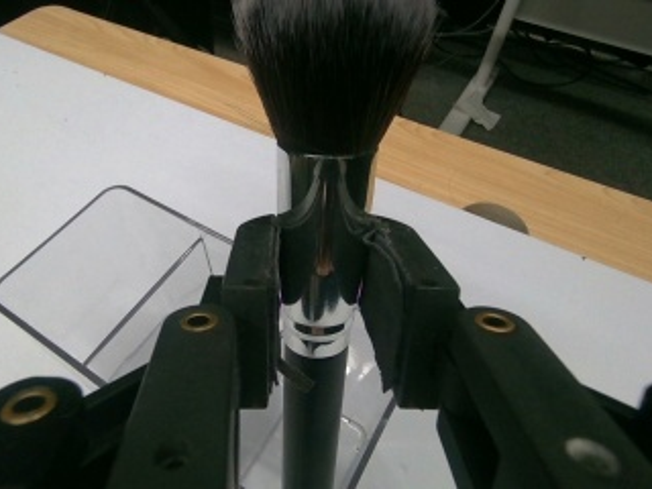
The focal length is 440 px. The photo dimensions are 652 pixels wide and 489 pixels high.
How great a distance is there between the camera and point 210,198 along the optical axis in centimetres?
29.8

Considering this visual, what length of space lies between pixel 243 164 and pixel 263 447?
0.638ft

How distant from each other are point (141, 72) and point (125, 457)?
1.460 feet

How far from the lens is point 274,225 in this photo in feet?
0.325

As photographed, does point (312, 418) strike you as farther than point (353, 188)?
Yes

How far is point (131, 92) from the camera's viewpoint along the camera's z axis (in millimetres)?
365

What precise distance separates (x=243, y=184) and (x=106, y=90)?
6.64 inches

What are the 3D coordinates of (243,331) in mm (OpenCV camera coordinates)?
(-15, 15, 77)

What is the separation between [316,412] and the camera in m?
0.113

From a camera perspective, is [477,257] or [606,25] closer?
[477,257]

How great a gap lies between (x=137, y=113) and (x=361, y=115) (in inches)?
12.61

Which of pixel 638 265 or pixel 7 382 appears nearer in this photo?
pixel 7 382

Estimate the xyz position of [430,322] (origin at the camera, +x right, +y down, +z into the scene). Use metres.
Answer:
(0.018, 0.014, 0.079)

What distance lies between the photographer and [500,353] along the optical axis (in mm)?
67

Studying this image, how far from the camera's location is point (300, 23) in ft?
0.243

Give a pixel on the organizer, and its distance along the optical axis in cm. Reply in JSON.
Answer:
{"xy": [109, 284], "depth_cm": 17.8}

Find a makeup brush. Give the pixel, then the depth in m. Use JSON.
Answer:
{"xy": [335, 70], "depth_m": 0.079}

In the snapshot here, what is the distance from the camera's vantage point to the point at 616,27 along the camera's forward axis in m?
1.268

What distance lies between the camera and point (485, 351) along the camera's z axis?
6.8cm
